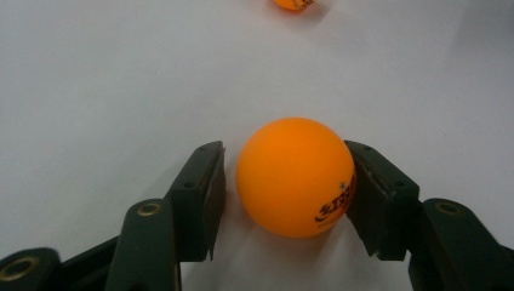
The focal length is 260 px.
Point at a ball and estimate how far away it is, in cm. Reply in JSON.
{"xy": [295, 172], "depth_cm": 6.2}
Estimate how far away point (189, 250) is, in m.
0.07
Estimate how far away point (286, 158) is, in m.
0.06
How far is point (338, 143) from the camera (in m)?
0.07
